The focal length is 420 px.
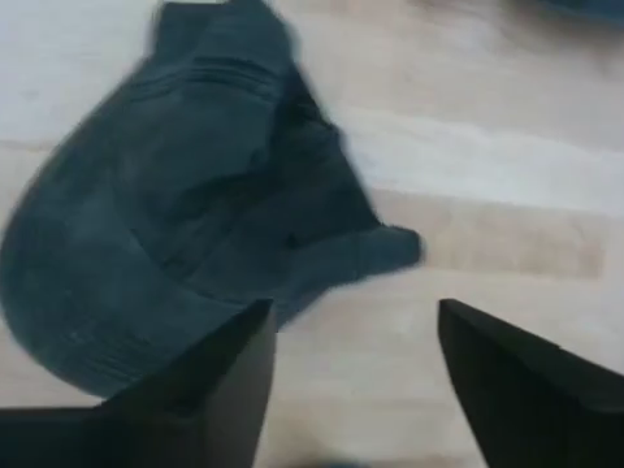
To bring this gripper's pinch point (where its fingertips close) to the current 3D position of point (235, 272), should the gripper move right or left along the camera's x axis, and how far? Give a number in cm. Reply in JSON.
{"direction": "left", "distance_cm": 5.1}

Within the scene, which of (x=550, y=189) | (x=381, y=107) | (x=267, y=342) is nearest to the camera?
(x=267, y=342)

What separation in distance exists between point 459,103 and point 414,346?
0.530ft

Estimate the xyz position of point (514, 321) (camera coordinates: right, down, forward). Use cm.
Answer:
(14.5, 6.3, 29.9)

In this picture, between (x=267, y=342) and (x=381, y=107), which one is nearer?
(x=267, y=342)

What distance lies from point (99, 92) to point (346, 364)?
21.6 cm

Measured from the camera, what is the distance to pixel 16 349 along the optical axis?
23.2 centimetres

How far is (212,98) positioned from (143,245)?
8.2cm

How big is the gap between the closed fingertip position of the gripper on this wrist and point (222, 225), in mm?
126

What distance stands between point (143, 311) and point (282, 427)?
0.123 metres

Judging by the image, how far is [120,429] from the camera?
3.9cm

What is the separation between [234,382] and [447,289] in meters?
0.236

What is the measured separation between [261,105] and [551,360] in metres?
0.181

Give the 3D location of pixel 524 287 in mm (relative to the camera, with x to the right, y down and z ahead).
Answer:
(151, 38, 296)

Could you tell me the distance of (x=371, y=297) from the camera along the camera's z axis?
272 millimetres

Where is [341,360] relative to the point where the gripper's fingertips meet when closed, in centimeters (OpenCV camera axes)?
(0.9, 6.3, 16.6)

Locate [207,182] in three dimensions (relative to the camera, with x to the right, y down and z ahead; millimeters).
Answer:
(-53, -26, 214)

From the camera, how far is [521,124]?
10.85 inches

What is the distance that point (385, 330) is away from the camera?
0.913ft

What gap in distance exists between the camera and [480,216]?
11.01 inches

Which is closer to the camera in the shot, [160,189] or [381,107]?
[160,189]

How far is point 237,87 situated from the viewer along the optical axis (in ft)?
0.689

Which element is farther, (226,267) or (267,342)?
(226,267)

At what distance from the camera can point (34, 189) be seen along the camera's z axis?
0.222m

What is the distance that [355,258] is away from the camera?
0.251 meters

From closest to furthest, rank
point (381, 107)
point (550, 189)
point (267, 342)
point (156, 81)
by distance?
1. point (267, 342)
2. point (156, 81)
3. point (381, 107)
4. point (550, 189)

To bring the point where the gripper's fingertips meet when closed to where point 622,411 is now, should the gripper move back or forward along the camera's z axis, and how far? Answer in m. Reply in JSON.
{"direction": "back", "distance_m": 0.059}
